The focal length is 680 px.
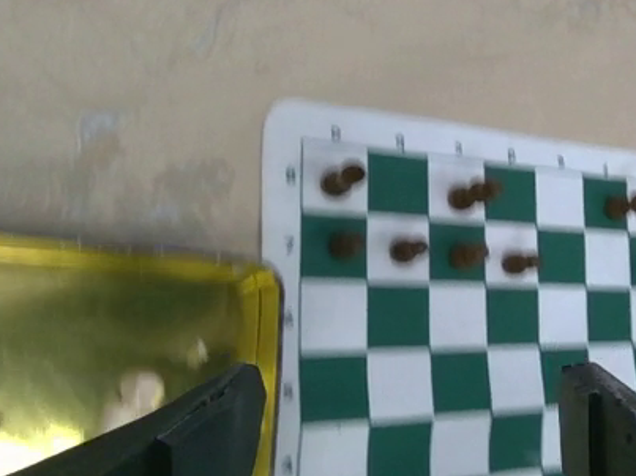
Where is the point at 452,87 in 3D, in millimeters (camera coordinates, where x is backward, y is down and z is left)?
(-401, -90, -81)

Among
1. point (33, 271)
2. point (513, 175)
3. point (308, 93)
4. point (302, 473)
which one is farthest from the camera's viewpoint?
point (513, 175)

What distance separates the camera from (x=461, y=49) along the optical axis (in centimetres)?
40.7

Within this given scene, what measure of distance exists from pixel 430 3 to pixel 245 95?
0.129m

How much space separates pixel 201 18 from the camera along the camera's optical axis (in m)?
0.365

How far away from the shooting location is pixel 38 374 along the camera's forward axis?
0.319 metres

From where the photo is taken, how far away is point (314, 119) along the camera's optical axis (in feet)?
1.225

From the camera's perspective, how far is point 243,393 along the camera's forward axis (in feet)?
0.445

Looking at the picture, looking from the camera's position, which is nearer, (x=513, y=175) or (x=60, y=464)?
(x=60, y=464)

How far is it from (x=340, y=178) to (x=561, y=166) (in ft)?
0.496

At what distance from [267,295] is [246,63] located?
131mm

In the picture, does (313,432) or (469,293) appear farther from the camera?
(469,293)

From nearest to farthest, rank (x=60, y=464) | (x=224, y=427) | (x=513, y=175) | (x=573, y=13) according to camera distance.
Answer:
(x=60, y=464) → (x=224, y=427) → (x=513, y=175) → (x=573, y=13)

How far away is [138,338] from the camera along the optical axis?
330mm

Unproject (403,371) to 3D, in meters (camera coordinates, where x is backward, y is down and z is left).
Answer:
(-0.367, 0.073, -0.047)

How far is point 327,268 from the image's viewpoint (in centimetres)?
36.3

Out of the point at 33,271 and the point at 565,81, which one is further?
the point at 565,81

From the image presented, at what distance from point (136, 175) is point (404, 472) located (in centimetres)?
20.3

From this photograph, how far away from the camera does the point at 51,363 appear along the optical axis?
1.054 ft

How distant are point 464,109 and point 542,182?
6.7cm

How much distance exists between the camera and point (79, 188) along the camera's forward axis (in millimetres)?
338

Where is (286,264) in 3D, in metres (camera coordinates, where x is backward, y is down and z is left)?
(-0.358, 0.013, 0.014)

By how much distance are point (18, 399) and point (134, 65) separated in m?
0.161
